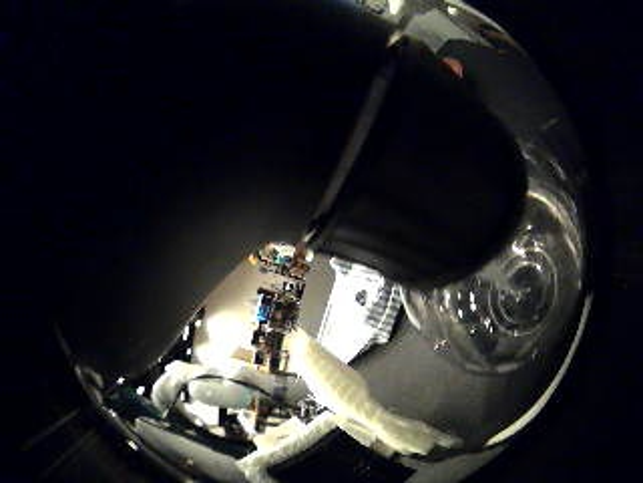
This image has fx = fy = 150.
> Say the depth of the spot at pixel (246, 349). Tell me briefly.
Approximately 14 feet.
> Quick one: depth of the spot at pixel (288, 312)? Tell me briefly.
It's roughly 16 feet from the lens.
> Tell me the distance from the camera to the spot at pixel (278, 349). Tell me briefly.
The spot at pixel (278, 349) sits about 14 feet away.
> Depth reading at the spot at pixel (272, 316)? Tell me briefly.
Maybe 15 feet.
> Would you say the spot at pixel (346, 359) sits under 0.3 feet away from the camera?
no
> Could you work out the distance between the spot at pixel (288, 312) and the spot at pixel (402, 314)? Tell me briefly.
They're about 17 feet apart.
